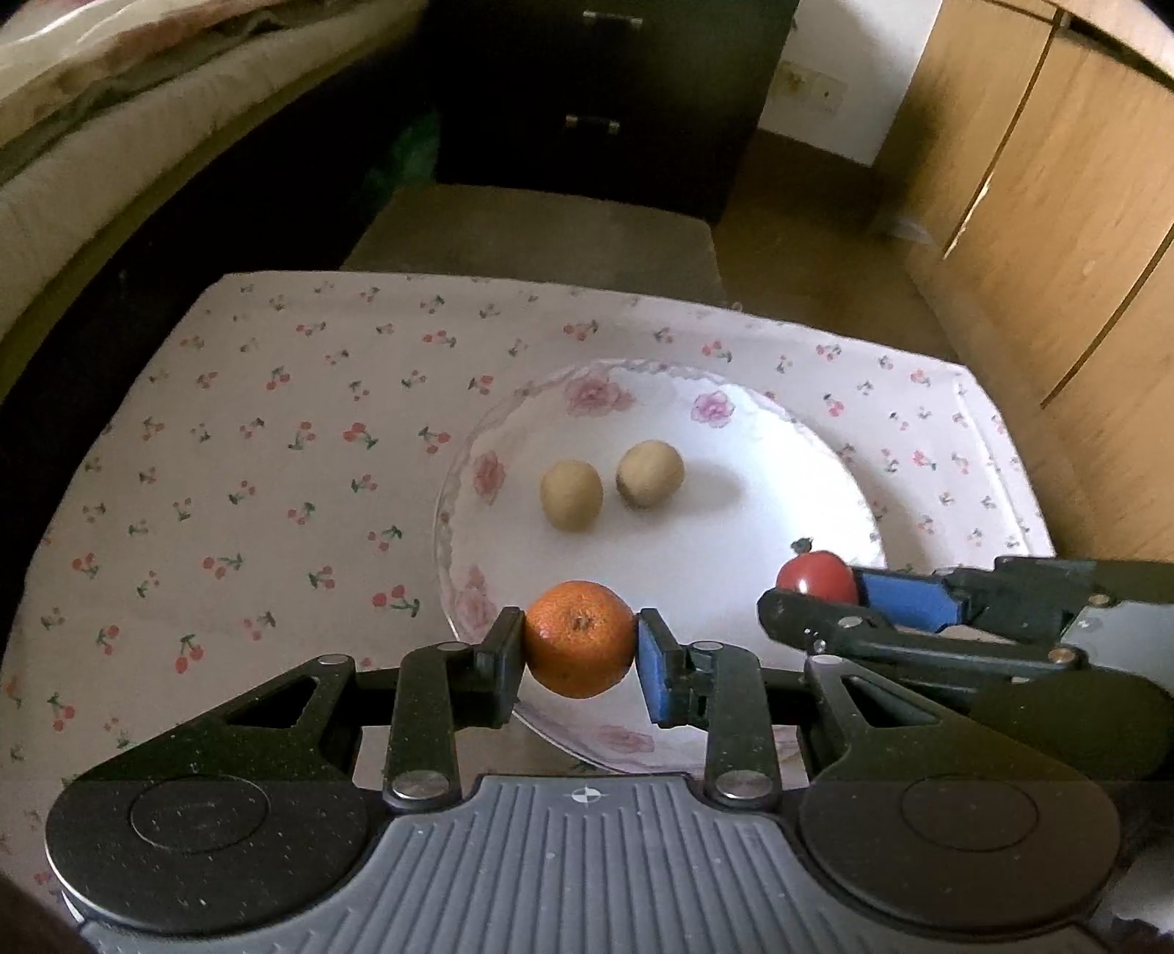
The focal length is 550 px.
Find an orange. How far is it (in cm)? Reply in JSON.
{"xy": [580, 630], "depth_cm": 13.9}
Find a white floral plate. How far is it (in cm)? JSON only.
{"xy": [764, 485], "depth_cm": 25.3}
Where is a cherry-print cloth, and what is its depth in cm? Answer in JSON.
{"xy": [242, 528], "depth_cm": 20.9}
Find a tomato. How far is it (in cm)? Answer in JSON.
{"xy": [821, 574], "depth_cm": 17.8}
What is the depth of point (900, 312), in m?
0.921
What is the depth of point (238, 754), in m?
0.058
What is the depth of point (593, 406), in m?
0.252
